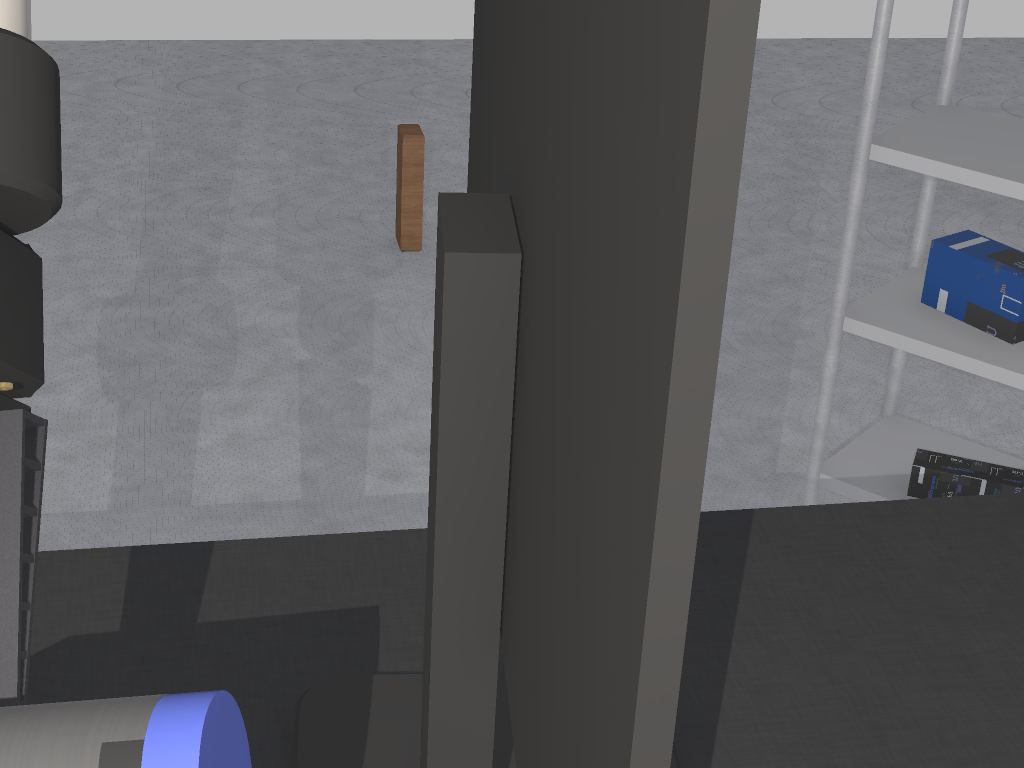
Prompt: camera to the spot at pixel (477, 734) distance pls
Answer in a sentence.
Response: Relative to the camera, the spot at pixel (477, 734) sits at a depth of 63.0cm.

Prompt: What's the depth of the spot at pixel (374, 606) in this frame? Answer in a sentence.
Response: Along the camera's viewing axis, the spot at pixel (374, 606) is 84.6cm out.

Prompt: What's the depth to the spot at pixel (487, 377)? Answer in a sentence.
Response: As far as I can tell, the spot at pixel (487, 377) is 56.1cm from the camera.

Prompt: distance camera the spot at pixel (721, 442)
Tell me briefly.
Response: The spot at pixel (721, 442) is at a depth of 278.9cm.

